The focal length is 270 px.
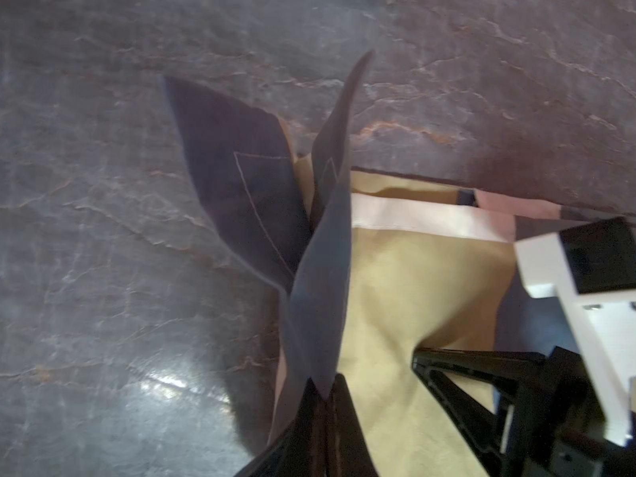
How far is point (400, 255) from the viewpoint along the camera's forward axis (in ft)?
0.662

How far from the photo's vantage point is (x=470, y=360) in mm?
178

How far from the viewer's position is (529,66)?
0.227 m

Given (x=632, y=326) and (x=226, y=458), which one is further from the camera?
(x=226, y=458)

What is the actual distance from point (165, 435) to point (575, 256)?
26.8 centimetres

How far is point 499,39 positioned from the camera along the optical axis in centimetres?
22.2

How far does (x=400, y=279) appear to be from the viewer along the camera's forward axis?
0.664ft

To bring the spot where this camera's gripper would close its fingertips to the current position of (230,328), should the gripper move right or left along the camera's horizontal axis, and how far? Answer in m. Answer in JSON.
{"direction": "left", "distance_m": 0.064}

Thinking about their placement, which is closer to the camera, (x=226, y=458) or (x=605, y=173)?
(x=226, y=458)

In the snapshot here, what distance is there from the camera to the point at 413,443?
0.203m

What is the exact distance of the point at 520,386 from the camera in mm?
146

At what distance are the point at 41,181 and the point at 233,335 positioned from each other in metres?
0.150

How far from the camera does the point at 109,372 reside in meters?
0.179

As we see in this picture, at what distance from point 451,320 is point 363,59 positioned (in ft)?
0.667

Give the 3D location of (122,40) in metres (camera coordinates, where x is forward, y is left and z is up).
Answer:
(0.177, 0.127, 0.121)

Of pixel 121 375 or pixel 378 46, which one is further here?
pixel 378 46

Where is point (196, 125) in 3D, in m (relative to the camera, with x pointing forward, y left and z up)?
(0.184, 0.082, 0.072)

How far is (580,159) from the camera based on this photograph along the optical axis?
9.36 inches

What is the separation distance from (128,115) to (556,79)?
0.349 meters

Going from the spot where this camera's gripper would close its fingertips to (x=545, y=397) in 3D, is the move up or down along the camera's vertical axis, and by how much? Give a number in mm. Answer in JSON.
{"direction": "down", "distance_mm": 29}

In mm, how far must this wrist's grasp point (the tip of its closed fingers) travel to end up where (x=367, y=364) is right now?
113

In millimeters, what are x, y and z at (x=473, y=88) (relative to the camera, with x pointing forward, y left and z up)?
(219, -131, 118)

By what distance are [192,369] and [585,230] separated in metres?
0.245

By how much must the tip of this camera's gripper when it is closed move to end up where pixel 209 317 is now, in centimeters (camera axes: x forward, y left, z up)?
(9.3, 7.8, -0.1)

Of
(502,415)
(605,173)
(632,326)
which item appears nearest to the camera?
(632,326)

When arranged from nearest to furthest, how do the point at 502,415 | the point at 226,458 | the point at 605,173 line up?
1. the point at 502,415
2. the point at 226,458
3. the point at 605,173

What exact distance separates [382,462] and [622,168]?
0.331 metres
